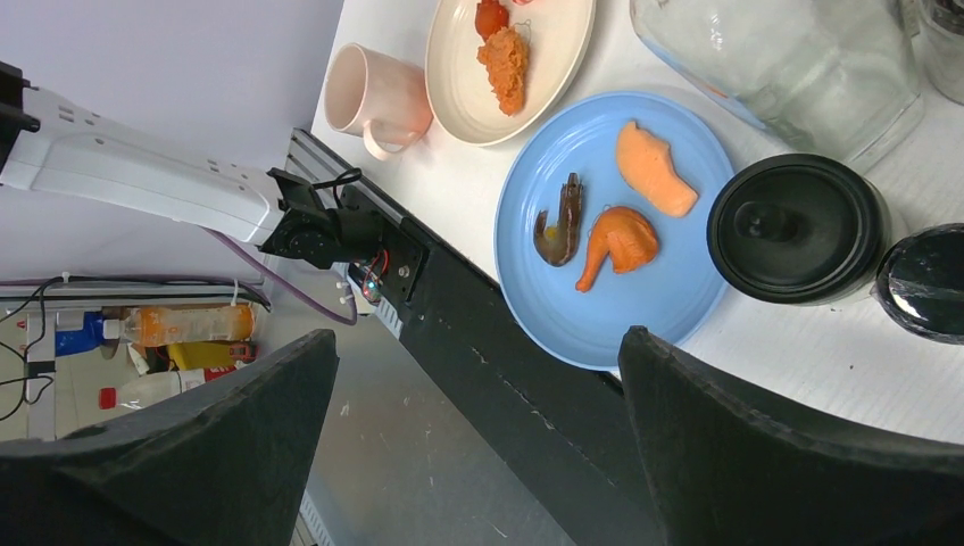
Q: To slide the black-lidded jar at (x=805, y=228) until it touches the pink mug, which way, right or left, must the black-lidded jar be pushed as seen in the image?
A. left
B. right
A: A
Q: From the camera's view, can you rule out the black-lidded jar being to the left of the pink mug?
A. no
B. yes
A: B
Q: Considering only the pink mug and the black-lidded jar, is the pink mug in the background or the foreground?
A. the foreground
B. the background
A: B
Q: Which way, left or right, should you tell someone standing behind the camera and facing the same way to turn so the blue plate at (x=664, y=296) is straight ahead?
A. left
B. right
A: B
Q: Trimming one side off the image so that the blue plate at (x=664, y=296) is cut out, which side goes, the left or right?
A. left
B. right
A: B
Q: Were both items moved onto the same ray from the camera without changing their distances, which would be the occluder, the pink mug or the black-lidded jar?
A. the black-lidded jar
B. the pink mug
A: A
